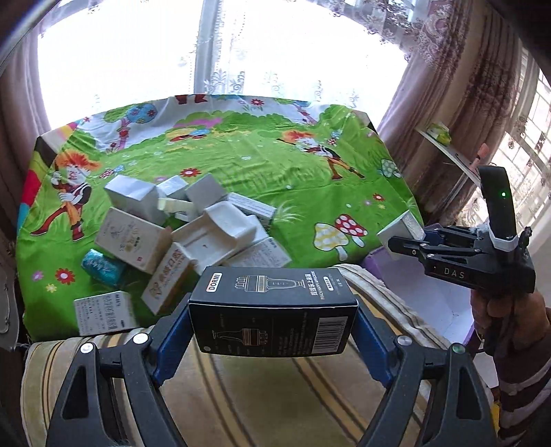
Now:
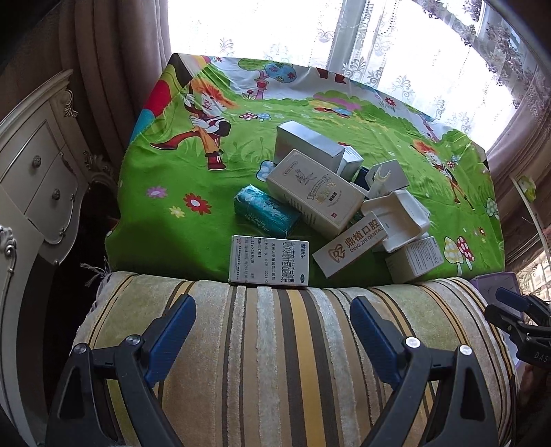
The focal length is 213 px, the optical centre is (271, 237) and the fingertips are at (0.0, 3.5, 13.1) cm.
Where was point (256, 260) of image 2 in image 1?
[90, 316]
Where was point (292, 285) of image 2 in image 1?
[115, 331]
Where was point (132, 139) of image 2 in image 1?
[18, 234]
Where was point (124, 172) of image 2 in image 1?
[18, 264]
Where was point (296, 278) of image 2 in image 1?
[118, 324]
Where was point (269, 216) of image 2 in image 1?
[103, 273]
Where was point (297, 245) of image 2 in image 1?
[112, 297]
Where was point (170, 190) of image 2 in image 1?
[45, 271]
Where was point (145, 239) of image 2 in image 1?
[40, 314]
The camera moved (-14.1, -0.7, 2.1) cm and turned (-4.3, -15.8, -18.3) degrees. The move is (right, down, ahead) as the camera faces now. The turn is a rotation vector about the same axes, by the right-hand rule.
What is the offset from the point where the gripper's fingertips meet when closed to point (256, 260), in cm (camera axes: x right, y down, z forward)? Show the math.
In image 1: (90, 316)
Lens distortion: too large to triangulate
Estimated depth ≈ 17.8 cm
Right of the camera = (x - centre x) * depth / focal length = (256 - 271) * 17.8 / 213 = -1.3 cm
Down from the camera = (y - centre y) * depth / focal length = (260 - 237) * 17.8 / 213 = 1.9 cm
From the fingertips = (right, down, depth) - fingertips = (-1.3, 1.9, 17.8) - (0.0, 3.5, 13.1) = (-1.3, -1.6, 4.7) cm
Is that point where the fingertips would close? no
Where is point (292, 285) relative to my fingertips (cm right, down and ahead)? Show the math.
In image 1: (115, 331)
Lens distortion: too large to triangulate
Estimated depth ≈ 17.8 cm
Right of the camera = (x - centre x) * depth / focal length = (292 - 271) * 17.8 / 213 = 1.8 cm
Down from the camera = (y - centre y) * depth / focal length = (285 - 237) * 17.8 / 213 = 4.0 cm
From the fingertips = (right, down, depth) - fingertips = (1.8, 4.0, 17.8) - (0.0, 3.5, 13.1) = (1.8, 0.5, 4.7) cm
Is that point where the fingertips would close? no
